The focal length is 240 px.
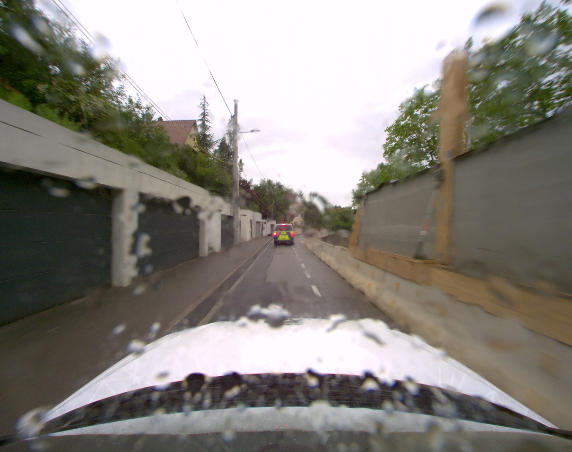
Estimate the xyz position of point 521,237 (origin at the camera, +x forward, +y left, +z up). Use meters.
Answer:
(2.52, -2.42, -0.12)

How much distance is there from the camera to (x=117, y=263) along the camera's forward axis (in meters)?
5.44

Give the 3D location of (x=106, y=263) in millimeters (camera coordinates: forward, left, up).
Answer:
(5264, 4041, -842)

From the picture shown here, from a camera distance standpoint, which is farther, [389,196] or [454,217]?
[389,196]

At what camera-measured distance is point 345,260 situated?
25.8 ft

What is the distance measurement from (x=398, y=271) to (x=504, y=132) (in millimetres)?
2402

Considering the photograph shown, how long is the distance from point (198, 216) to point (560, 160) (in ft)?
35.8

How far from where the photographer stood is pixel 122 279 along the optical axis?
5474 millimetres

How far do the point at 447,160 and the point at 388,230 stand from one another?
2.31 meters

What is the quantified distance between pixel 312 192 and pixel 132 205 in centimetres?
7170

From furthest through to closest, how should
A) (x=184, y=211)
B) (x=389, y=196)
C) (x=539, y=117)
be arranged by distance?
(x=184, y=211)
(x=389, y=196)
(x=539, y=117)

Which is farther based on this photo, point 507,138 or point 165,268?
point 165,268

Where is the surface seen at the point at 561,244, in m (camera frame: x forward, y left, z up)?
(2.18, -2.44, -0.16)

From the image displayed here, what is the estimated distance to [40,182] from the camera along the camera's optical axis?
3.73m

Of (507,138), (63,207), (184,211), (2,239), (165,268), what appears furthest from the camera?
(184,211)

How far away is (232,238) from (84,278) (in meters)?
14.5

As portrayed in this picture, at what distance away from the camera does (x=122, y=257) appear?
5.47 m

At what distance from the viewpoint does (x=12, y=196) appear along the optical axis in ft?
11.0

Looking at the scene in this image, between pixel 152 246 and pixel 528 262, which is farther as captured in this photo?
pixel 152 246

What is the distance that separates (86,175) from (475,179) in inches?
247

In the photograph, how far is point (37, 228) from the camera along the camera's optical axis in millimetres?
3743

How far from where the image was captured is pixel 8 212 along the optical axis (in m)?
3.34

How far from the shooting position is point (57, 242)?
4.09 m
